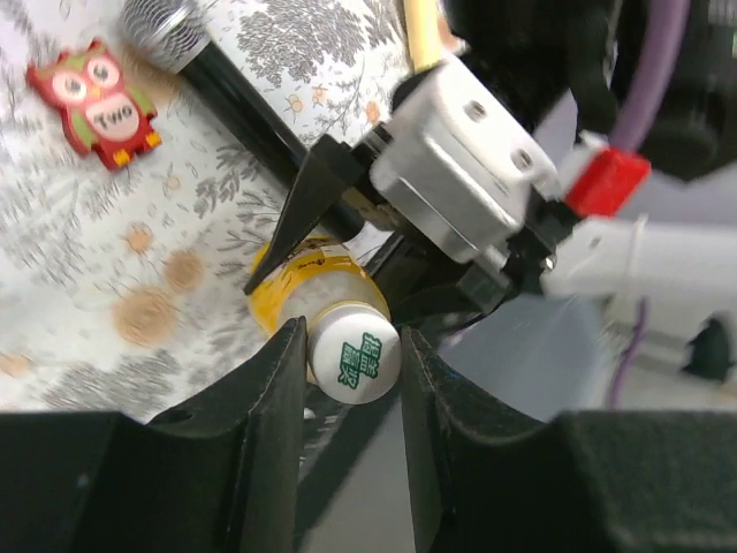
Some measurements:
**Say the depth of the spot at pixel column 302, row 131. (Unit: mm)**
Around 399 mm.

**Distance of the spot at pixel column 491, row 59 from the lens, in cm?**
Estimated at 20.2 cm.

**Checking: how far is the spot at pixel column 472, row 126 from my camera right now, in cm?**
The camera is 12.6 cm from the spot at pixel column 472, row 126.

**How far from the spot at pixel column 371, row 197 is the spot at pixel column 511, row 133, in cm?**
They're about 9.9 cm apart.

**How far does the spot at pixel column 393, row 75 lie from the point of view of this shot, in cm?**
Estimated at 47.4 cm.

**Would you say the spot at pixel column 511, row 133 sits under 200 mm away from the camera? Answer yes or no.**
Yes.

